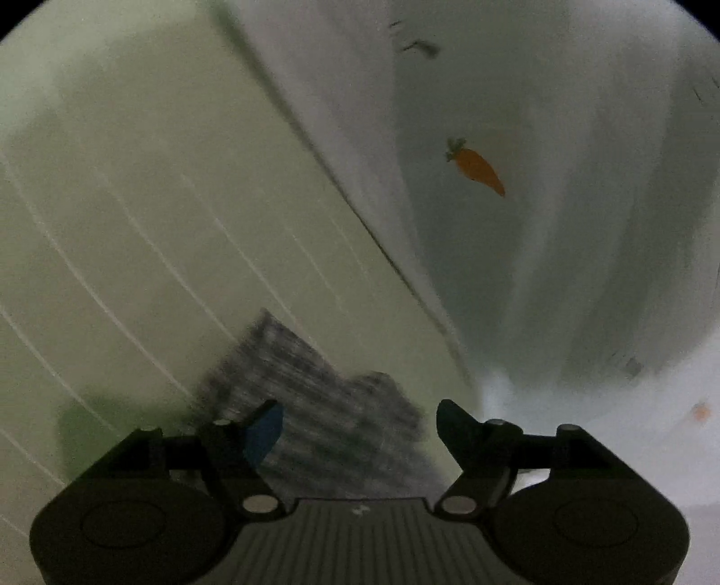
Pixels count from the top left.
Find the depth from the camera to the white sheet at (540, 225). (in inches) 10.0 inches.
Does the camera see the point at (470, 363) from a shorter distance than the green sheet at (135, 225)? No.
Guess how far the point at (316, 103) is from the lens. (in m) 0.233 meters.
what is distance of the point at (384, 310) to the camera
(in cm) 33.7 centimeters.
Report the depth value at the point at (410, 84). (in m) 0.212 meters.
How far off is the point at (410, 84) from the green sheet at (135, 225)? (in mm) 215 millimeters.
